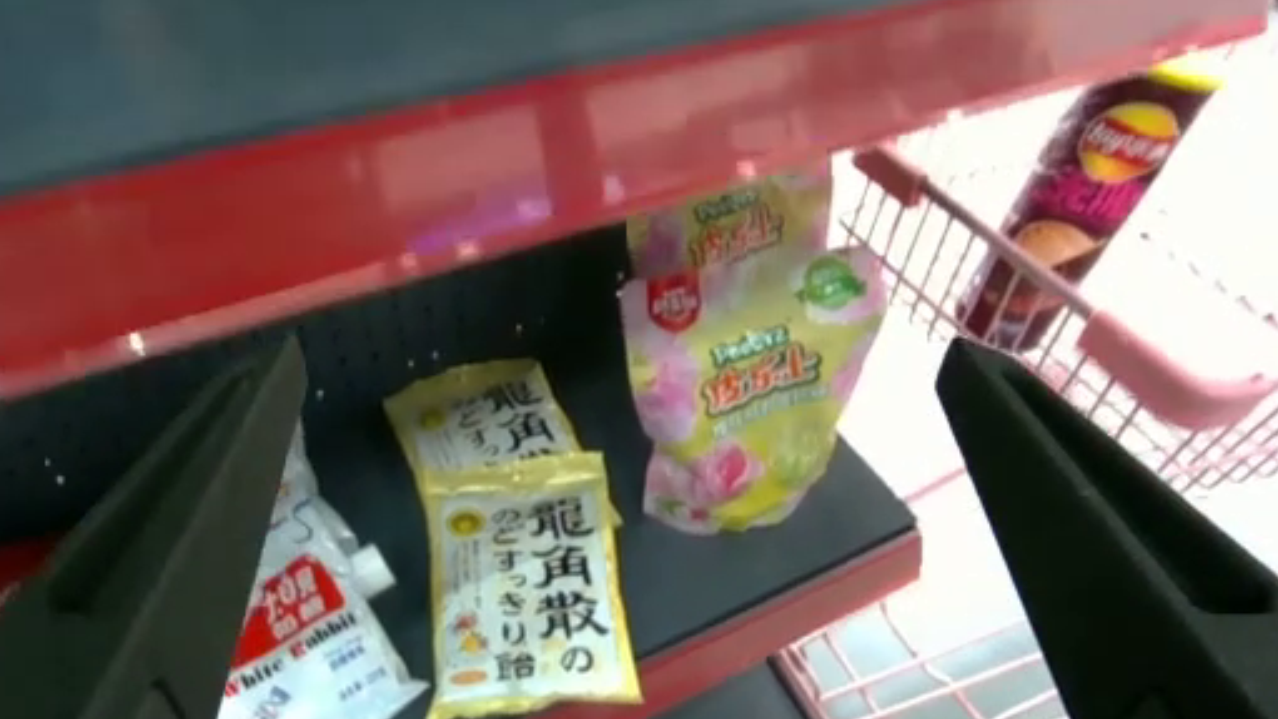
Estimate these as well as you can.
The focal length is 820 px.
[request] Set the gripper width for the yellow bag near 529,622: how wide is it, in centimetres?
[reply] 12.2 centimetres or so.
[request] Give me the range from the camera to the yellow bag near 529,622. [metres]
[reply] Somewhere near 0.533 metres.
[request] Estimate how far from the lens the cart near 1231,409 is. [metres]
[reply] It's roughly 0.406 metres from the lens.
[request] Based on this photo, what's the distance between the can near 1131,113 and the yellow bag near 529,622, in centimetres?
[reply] Looks like 48.2 centimetres.
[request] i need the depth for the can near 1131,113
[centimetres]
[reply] It's roughly 48.8 centimetres from the lens.
